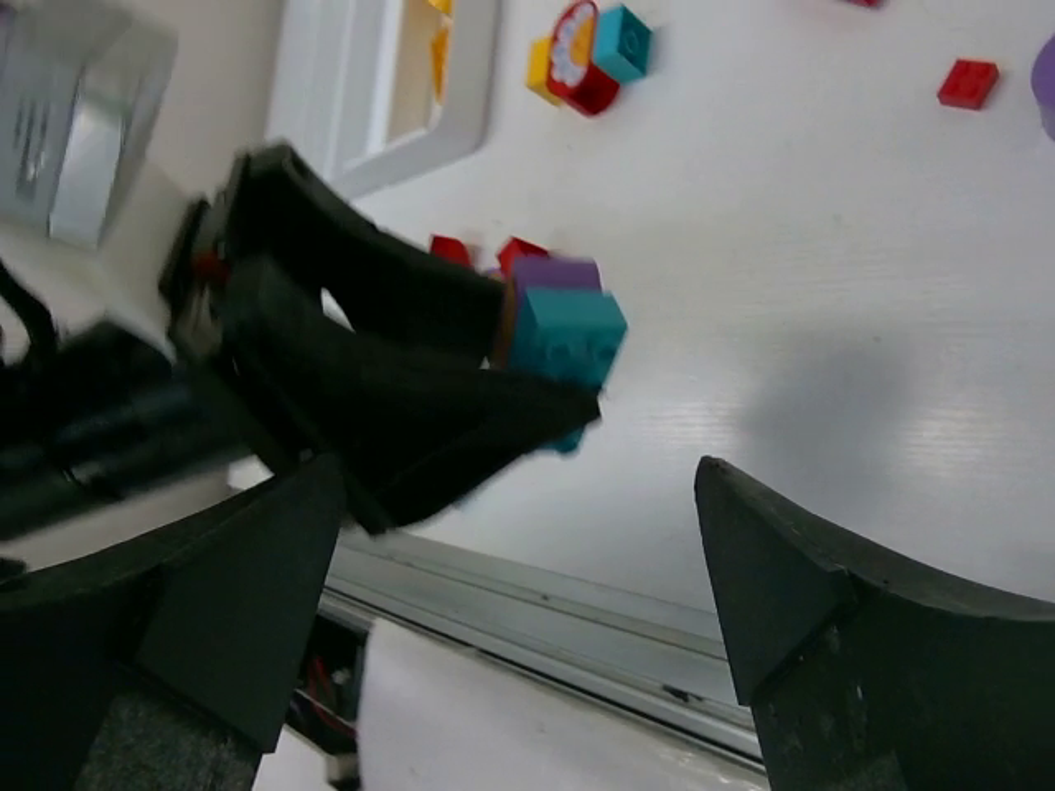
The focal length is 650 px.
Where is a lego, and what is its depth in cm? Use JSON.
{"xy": [968, 86], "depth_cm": 26.6}
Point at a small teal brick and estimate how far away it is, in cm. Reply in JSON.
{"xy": [620, 42], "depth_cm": 38.0}
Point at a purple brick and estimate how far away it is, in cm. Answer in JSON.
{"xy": [533, 271], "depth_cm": 22.2}
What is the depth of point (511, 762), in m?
0.390
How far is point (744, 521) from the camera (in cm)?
11.4
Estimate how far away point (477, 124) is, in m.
0.497
